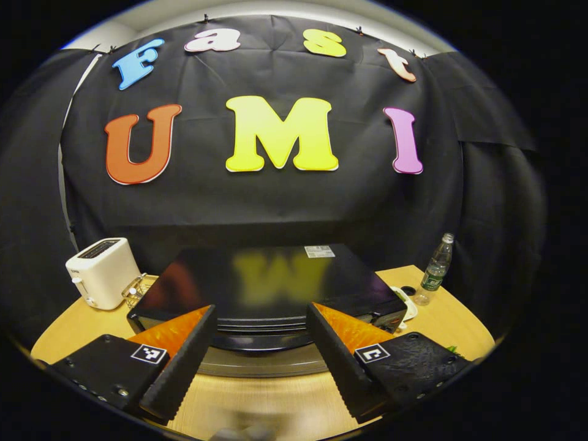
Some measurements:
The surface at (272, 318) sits 16 centimetres from the camera.
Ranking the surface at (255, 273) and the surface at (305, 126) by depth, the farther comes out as the surface at (305, 126).
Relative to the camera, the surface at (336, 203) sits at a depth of 57 centimetres.
